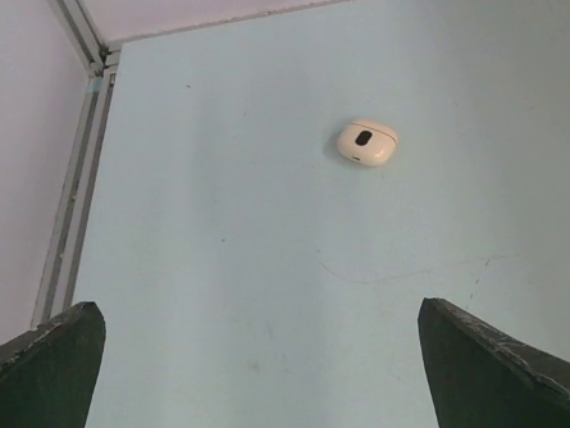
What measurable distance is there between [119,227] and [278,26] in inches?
12.89

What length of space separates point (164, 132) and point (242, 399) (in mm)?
320

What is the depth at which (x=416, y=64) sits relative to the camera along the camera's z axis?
2.000ft

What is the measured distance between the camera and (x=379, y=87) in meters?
0.60

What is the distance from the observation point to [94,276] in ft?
1.68

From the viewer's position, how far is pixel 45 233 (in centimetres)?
59.3

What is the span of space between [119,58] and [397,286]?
489 mm

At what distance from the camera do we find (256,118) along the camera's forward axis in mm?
601

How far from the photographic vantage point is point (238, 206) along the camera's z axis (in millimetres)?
532

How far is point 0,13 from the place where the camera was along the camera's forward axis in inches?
22.53

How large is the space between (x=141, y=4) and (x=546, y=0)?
487 mm

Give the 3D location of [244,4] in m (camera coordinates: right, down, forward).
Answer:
(-0.054, -0.270, 0.723)

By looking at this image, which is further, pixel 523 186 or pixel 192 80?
pixel 192 80

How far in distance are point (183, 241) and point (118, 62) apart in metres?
0.32

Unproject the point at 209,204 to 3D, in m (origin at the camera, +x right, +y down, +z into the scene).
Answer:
(-0.075, -0.009, 0.540)

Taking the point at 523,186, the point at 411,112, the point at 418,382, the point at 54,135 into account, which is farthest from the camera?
the point at 54,135

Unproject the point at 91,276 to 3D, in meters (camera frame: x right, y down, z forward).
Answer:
(-0.184, 0.059, 0.512)

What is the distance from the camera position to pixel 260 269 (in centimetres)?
48.6

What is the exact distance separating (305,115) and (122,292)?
0.26 meters

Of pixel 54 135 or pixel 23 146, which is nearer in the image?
pixel 23 146

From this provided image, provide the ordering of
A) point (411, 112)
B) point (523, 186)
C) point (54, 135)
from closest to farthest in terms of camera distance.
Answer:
point (523, 186)
point (411, 112)
point (54, 135)

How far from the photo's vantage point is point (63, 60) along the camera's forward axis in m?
0.69
